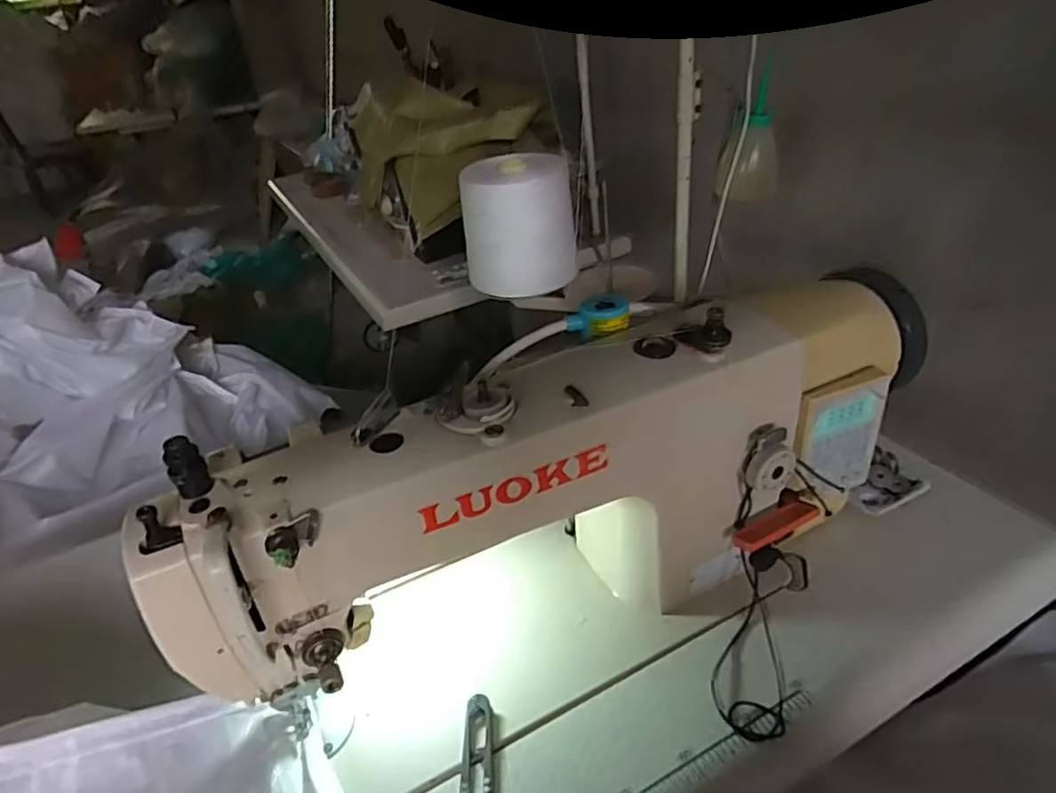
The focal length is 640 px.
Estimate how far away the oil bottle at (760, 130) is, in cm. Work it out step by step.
Opposite edges: (769, 59), (747, 202)
Actual size ≈ 16.2 cm
Size in the image = √((769 - 747)² + (202 - 59)²) = 145 px
Depth = focal length · actual size / size in the image = 640 · 16.2 / 145 = 71.5 cm
